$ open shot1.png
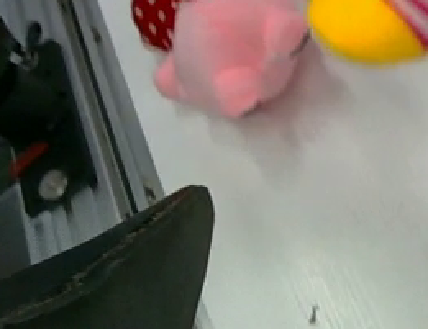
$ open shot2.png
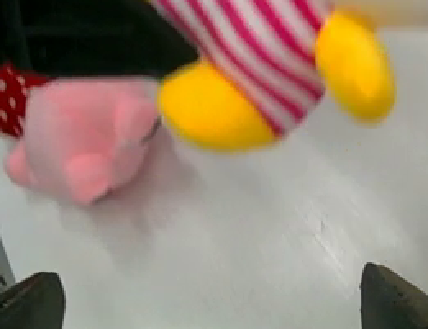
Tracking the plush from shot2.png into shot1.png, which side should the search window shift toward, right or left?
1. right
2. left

1

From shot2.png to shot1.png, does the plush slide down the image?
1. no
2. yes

1

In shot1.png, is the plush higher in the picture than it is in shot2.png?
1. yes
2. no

1

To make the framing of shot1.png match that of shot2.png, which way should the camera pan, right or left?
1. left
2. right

2

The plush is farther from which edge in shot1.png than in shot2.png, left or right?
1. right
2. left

2

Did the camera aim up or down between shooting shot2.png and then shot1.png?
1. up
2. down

2

